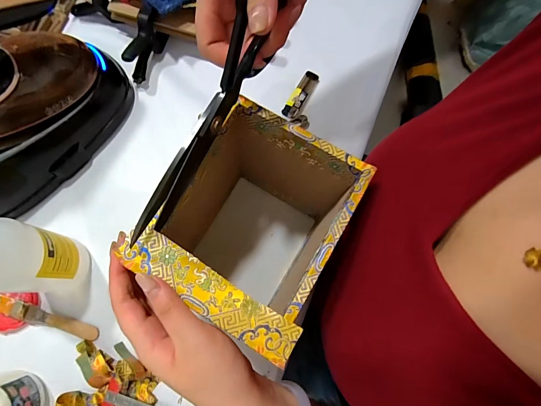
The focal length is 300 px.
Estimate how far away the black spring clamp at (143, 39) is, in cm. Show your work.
Edge pixels: (158, 14), (133, 80)
Real size ≈ 10.5 cm
Size in the image = √((158 − 133)² + (80 − 14)²) = 71 px
Depth = focal length × real size ÷ size in the image = 300 × 10.5 ÷ 71 = 44.4 cm
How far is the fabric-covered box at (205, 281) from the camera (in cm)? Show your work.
Edge pixels: (320, 138), (203, 317)
Real size ≈ 24.1 cm
Size in the image = √((320 − 203)² + (317 − 138)²) = 214 px
Depth = focal length × real size ÷ size in the image = 300 × 24.1 ÷ 214 = 33.8 cm
